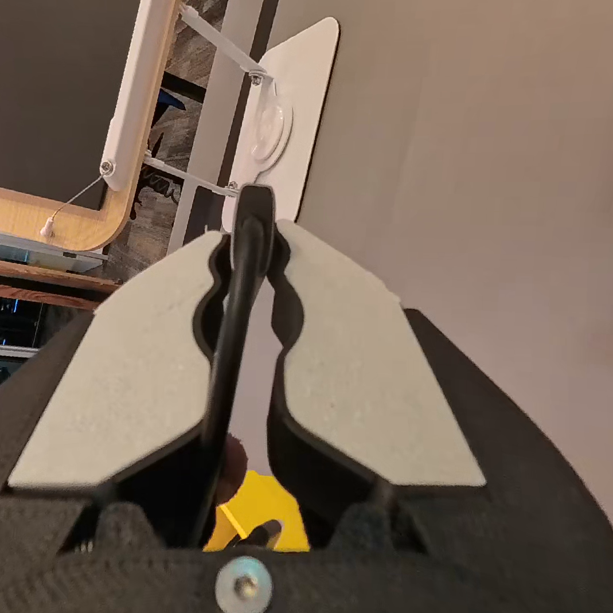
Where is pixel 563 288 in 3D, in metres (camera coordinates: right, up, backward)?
(0.126, 0.011, -0.252)

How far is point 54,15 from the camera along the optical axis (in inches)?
14.89

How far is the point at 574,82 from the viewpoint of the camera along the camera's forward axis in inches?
10.23

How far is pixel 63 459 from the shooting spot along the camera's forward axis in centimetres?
6.4

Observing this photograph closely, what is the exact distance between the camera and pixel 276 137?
480mm

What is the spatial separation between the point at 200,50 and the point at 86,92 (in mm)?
2928

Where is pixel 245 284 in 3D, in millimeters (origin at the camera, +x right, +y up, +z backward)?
(-15, 5, -103)

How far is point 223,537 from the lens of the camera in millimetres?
345

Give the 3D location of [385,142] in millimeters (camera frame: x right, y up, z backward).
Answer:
(58, 131, -367)

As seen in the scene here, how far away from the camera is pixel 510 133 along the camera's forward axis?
0.933 ft

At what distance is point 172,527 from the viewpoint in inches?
3.02

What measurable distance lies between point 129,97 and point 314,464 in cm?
37.6

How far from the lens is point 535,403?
25.6 cm

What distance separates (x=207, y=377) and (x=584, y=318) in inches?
8.74

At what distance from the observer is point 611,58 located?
247 mm

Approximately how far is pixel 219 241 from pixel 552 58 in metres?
0.26
